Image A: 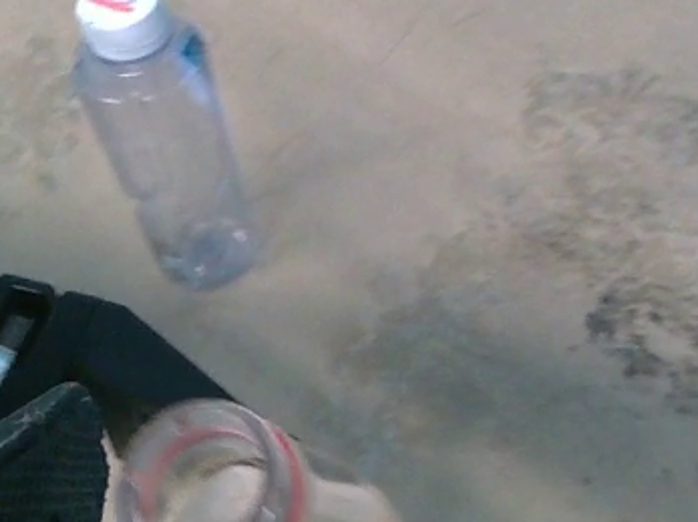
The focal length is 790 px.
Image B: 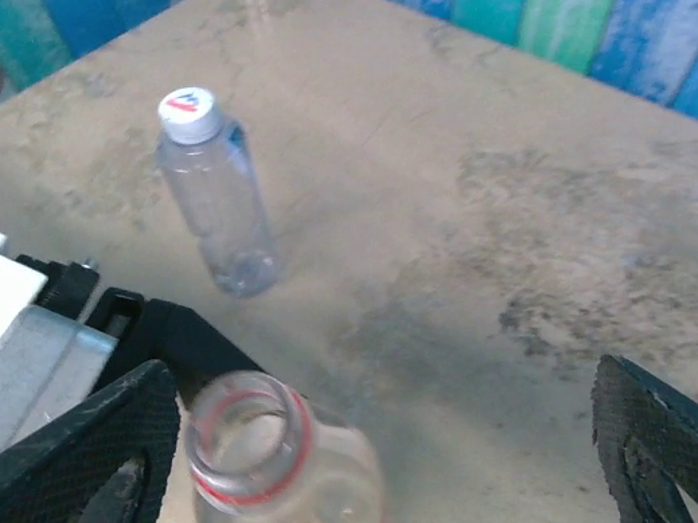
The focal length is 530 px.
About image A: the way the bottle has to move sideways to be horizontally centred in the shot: right.
